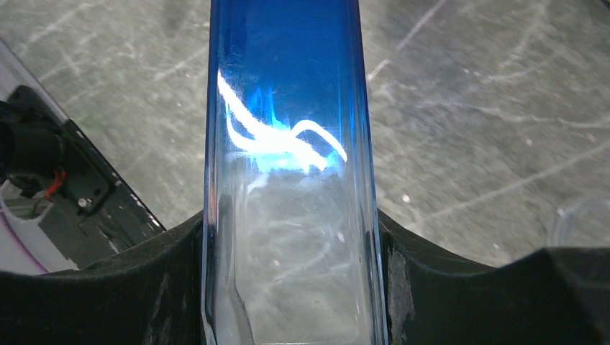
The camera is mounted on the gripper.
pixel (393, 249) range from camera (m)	0.09
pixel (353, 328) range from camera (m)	0.10
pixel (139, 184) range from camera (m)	0.38
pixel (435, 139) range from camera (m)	0.32
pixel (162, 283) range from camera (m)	0.08
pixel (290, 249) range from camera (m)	0.10
